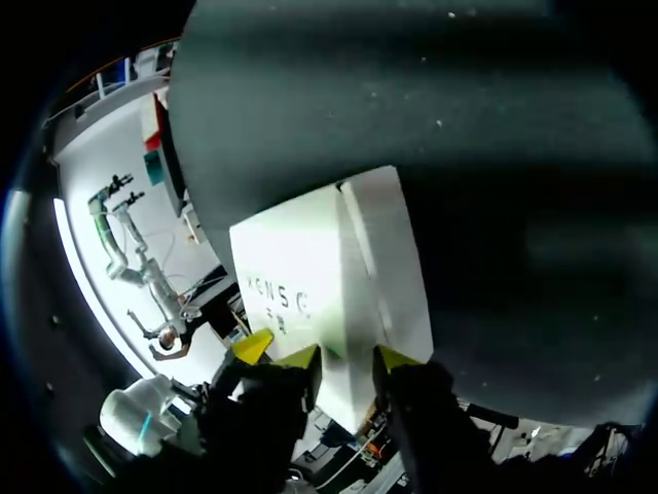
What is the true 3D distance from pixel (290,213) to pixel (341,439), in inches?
123.1
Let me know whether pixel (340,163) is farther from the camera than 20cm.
no
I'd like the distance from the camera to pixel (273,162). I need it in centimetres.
16.6
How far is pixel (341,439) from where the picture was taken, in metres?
2.152
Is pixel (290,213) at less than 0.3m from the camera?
yes
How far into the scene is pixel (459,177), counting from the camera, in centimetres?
8.2
